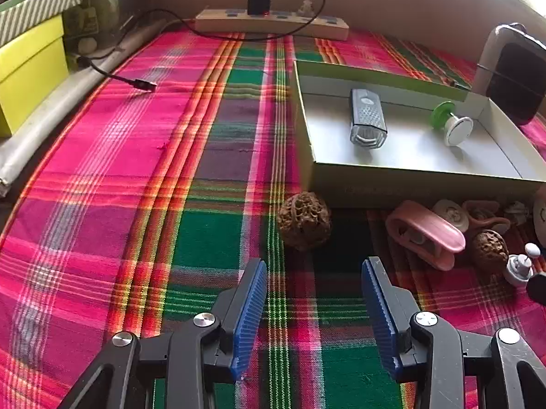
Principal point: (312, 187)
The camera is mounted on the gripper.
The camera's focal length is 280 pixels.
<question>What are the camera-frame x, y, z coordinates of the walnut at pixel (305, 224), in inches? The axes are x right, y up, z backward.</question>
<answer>(-0.2, -0.6, -5.3)</answer>
